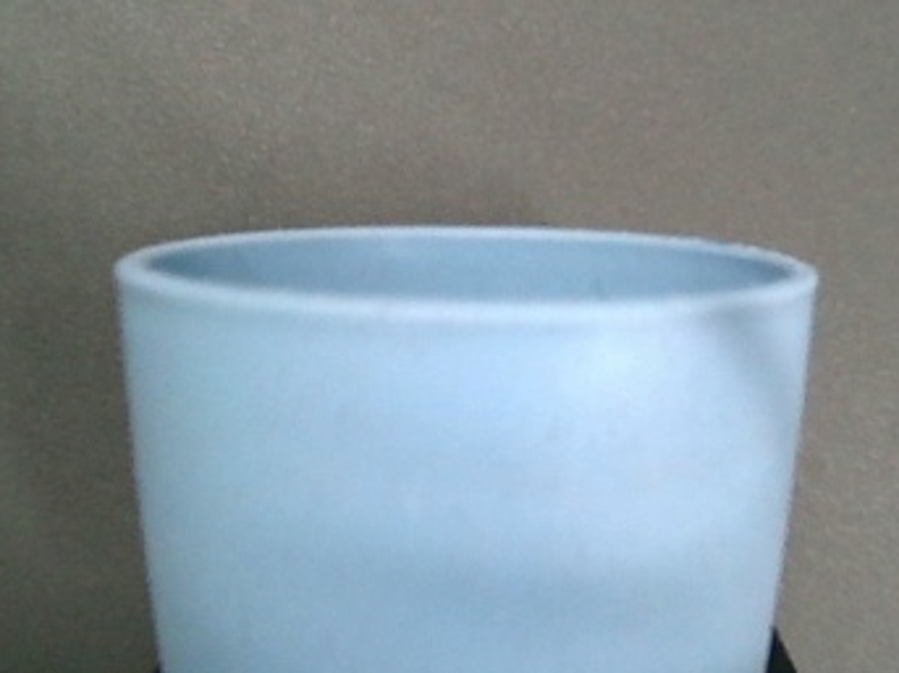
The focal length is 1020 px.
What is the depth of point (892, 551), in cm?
17.5
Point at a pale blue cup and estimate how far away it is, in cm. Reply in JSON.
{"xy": [465, 472], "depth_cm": 8.9}
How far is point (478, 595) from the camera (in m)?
0.093
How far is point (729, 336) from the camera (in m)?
0.096
